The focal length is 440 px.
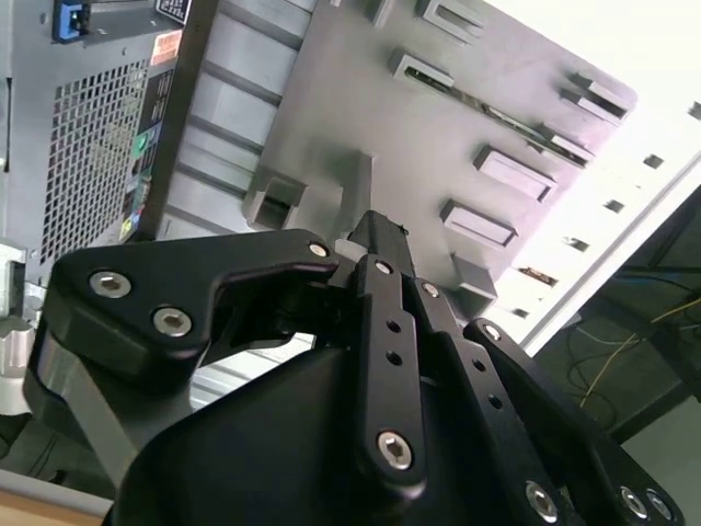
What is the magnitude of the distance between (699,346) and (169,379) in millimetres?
1850

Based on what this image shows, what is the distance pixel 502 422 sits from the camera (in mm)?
79

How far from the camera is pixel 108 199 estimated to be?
261mm

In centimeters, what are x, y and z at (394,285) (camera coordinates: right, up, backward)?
(1.2, -0.7, -11.8)

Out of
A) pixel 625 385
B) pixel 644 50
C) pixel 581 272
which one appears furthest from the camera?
pixel 625 385

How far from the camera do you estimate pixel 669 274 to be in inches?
49.72

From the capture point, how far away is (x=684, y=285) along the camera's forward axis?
4.224ft

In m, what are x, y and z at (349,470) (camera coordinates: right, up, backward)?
(0.000, -0.031, -0.063)

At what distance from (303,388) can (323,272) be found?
4.3cm

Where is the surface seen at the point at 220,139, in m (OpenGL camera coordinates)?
(-0.094, 0.088, -0.319)

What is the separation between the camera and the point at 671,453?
5.167ft

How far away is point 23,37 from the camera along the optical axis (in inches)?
5.41

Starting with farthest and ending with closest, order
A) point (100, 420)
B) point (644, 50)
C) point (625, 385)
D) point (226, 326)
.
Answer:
1. point (625, 385)
2. point (644, 50)
3. point (226, 326)
4. point (100, 420)

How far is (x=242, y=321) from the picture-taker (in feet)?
0.347

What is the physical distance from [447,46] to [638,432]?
1.976 m

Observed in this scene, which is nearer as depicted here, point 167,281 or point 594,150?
point 167,281

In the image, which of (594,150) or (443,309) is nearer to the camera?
(443,309)

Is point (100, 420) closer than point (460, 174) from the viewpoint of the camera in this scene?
Yes

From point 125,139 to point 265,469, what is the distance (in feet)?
0.794

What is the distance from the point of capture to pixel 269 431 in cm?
6.7

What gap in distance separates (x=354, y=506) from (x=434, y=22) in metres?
0.257

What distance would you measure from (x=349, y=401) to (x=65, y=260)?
54mm

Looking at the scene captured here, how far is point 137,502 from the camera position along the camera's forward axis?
0.169 ft
